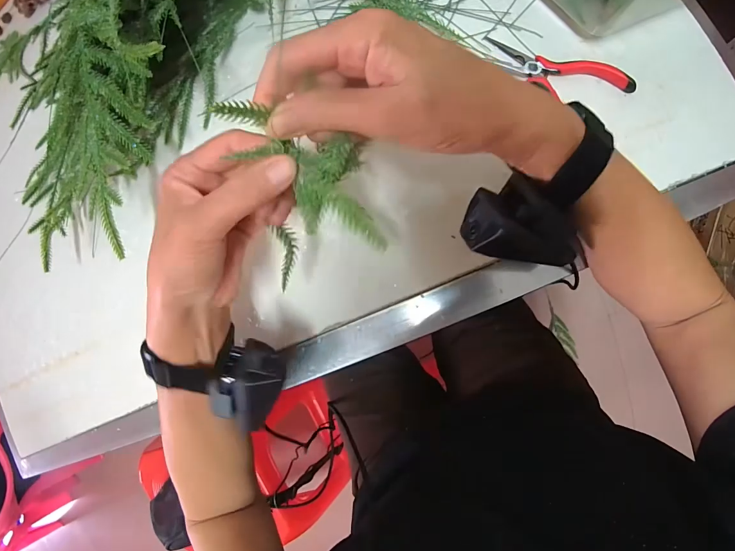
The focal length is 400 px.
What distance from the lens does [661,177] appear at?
0.245 meters

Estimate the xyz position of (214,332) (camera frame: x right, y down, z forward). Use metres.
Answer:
(-0.094, 0.034, 0.227)

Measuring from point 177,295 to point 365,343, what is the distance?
0.457 feet

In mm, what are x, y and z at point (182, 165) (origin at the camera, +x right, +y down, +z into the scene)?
(-101, -62, 194)

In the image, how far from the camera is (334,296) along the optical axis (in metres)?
0.284

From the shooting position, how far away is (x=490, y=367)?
47.2 cm

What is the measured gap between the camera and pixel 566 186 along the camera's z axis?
17.8 cm

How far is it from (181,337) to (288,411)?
663mm

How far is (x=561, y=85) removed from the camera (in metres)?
0.257

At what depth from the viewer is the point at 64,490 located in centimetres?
123.3

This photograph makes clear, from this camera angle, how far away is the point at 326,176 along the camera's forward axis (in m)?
0.184

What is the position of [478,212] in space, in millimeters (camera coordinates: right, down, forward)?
(56, -33, 195)

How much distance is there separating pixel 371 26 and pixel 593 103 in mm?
213

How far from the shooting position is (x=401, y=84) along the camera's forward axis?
0.146 meters

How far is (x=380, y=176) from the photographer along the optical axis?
11.02 inches

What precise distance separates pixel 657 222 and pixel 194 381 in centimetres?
30.4
